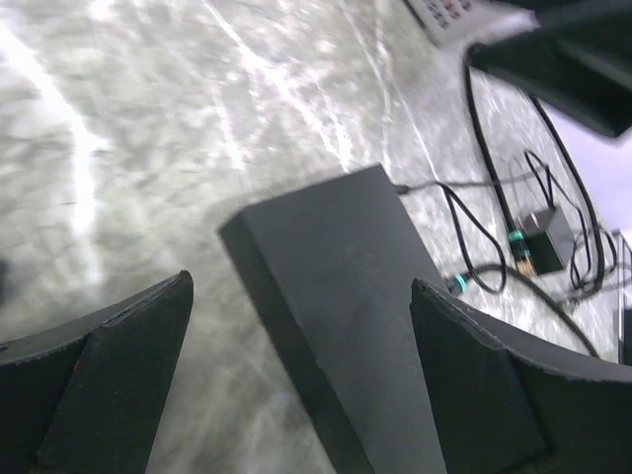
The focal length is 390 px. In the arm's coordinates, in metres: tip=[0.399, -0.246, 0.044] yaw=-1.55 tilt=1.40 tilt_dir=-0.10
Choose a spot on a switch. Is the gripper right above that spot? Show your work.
Switch: at (345, 297)
Where the gripper would land: (290, 289)
Gap right in the picture ≈ 0.028 m
Gap up in the picture ≈ 0.003 m
Picture right, in the arm's axes = (cos(yaw), sin(yaw)) = (cos(-1.55), sin(-1.55)) = (0.021, -1.000)
Picture up, in the arm's axes = (-sin(yaw), cos(yaw)) = (1.000, 0.021)
Move = gap right × picture right + gap up × picture up = 0.028 × (0.021, -1.000) + 0.003 × (1.000, 0.021) = (0.004, -0.028) m
Target = tip + move = (0.399, -0.246) + (0.004, -0.028) = (0.403, -0.274) m
Distance to move = √(0.004² + (-0.028)²) = 0.028 m
Lined up (within 0.02 m)? 0.028 ≥ 0.02, so no
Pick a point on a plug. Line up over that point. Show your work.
Plug: at (456, 285)
Where the gripper would land: (290, 289)
Gap right in the picture ≈ 0.141 m
Gap up in the picture ≈ 0.040 m
Picture right, in the arm's axes = (cos(yaw), sin(yaw)) = (cos(-1.55), sin(-1.55)) = (0.021, -1.000)
Picture up, in the arm's axes = (-sin(yaw), cos(yaw)) = (1.000, 0.021)
Move = gap right × picture right + gap up × picture up = 0.141 × (0.021, -1.000) + 0.040 × (1.000, 0.021) = (0.043, -0.140) m
Target = tip + move = (0.399, -0.246) + (0.043, -0.140) = (0.442, -0.386) m
Distance to move = √(0.043² + (-0.140)²) = 0.146 m
Lined up before moving (within 0.02 m)? 0.146 ≥ 0.02, so no
